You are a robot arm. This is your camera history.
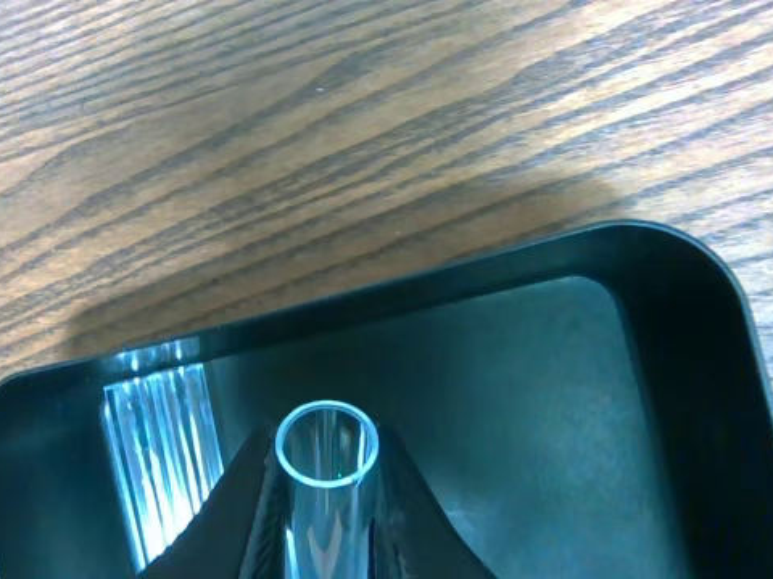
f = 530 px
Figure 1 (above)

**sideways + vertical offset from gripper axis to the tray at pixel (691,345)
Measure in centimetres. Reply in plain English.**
Translate 8.2 cm right and 0.7 cm up.

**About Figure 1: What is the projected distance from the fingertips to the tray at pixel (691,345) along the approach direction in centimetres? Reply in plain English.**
Estimated 2.8 cm.

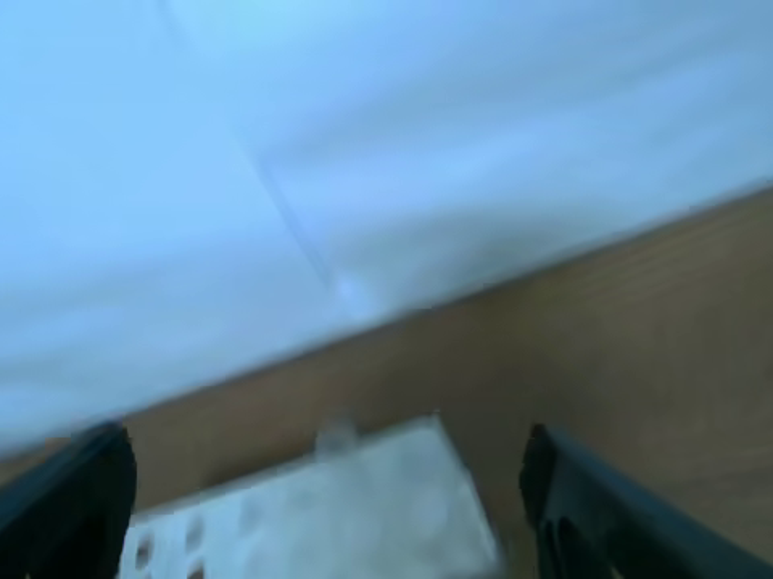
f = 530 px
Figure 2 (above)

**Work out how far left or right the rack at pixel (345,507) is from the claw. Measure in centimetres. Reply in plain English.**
From here, 0.7 cm right.

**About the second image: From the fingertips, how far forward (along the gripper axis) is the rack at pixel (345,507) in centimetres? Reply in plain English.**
Roughly 9.8 cm.

